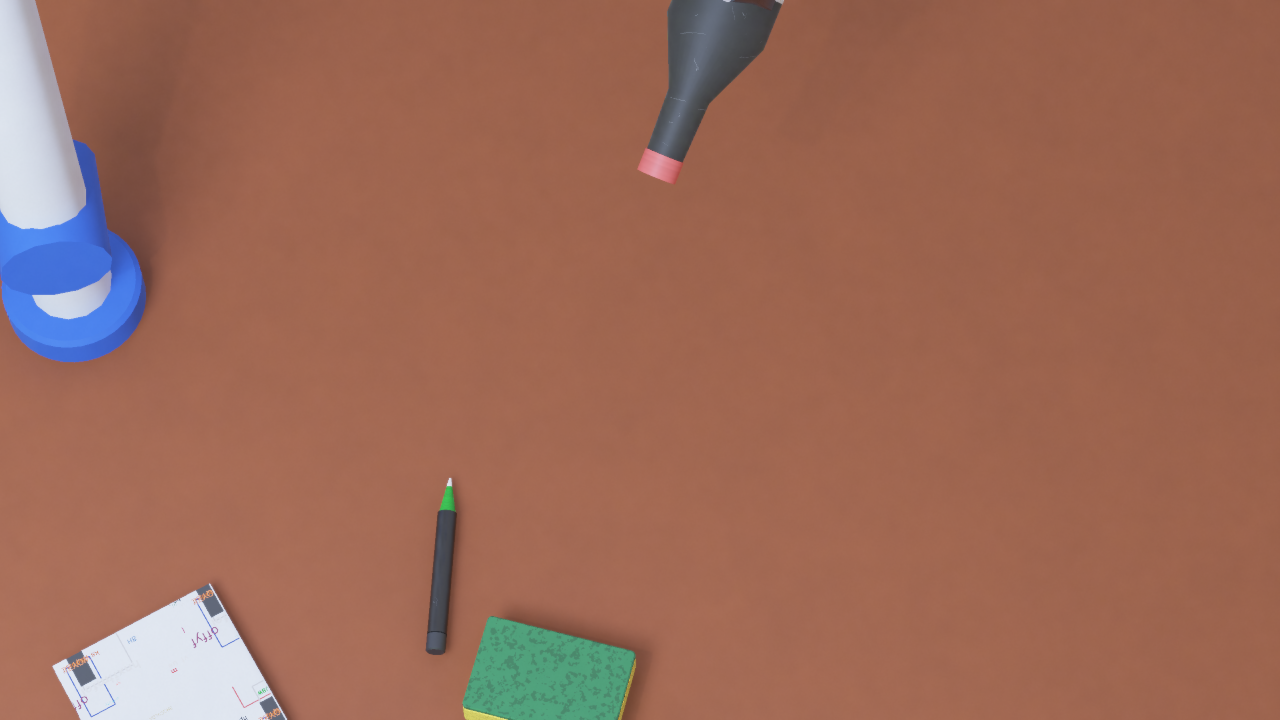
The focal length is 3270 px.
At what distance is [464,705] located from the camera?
2421 millimetres

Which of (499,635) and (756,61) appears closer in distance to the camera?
(499,635)

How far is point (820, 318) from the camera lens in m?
2.593

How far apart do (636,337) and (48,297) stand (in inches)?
18.08

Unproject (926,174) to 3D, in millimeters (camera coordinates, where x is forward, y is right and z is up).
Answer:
(2648, 232, 150)

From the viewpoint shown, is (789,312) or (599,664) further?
(789,312)

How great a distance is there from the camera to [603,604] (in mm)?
2489

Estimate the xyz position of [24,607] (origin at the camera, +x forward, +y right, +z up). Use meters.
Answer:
(2.486, -0.468, -0.188)

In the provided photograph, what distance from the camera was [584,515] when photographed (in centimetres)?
252.0

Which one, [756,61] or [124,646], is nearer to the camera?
[124,646]

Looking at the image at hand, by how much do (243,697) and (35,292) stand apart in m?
0.345

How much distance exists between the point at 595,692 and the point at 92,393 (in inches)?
18.65

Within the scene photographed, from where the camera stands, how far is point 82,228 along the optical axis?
95.33 inches

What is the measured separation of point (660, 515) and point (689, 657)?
118mm

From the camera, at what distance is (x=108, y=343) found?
2559 millimetres

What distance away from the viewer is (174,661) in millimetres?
2453

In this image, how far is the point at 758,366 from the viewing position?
101.37 inches
